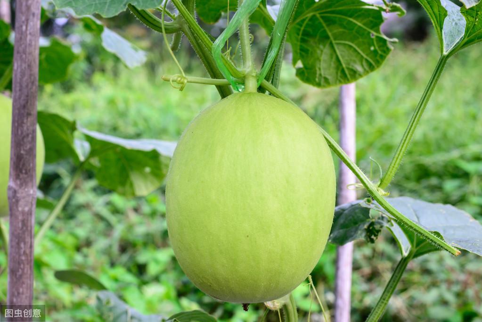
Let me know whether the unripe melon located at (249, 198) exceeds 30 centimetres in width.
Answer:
no
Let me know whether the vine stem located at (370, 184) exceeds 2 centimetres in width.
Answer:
no
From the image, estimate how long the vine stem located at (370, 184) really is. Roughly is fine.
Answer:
19 centimetres, roughly.
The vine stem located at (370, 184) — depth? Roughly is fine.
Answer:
55 centimetres or so.
